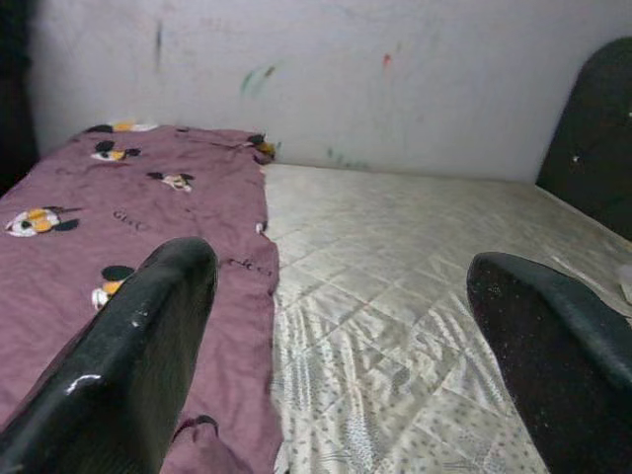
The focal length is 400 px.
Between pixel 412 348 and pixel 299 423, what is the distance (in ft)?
0.787

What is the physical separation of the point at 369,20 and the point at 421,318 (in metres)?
0.966

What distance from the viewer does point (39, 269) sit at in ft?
2.274

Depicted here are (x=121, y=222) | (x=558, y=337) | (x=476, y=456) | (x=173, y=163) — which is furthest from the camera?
(x=173, y=163)

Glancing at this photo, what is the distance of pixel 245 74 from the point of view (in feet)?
4.140

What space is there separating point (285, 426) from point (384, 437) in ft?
0.414

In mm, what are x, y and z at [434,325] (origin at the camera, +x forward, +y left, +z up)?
(723, -208, -159)

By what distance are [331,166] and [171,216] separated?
0.689 m

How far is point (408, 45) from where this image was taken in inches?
50.77

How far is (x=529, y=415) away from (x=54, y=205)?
101.3 cm

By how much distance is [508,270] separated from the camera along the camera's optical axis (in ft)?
0.276

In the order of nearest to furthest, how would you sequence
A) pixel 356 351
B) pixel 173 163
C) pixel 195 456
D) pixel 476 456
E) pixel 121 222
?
pixel 195 456 < pixel 476 456 < pixel 356 351 < pixel 121 222 < pixel 173 163

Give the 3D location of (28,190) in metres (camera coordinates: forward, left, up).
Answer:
(0.919, 0.668, 0.109)

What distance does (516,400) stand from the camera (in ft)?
0.269

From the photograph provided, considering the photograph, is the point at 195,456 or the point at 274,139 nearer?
the point at 195,456

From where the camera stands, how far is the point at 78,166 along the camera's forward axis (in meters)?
1.039

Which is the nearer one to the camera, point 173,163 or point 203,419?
point 203,419

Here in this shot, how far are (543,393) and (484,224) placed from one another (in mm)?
1184

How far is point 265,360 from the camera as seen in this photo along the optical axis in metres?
0.559

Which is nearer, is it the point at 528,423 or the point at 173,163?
the point at 528,423

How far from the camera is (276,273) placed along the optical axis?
0.793 metres

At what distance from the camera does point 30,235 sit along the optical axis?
0.779 m

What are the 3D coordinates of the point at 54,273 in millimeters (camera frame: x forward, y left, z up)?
(688, 453, -61)
